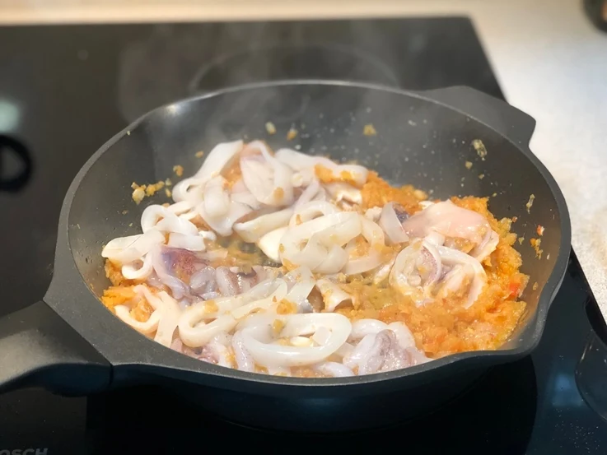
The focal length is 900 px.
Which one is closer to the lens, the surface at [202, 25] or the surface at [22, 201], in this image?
surface at [22, 201]
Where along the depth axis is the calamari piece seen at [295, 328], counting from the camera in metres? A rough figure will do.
0.49
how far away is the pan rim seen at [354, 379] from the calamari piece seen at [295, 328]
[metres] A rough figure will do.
0.09
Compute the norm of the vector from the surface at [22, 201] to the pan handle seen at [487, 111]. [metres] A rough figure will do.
0.31
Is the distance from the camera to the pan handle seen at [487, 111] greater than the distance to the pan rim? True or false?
true
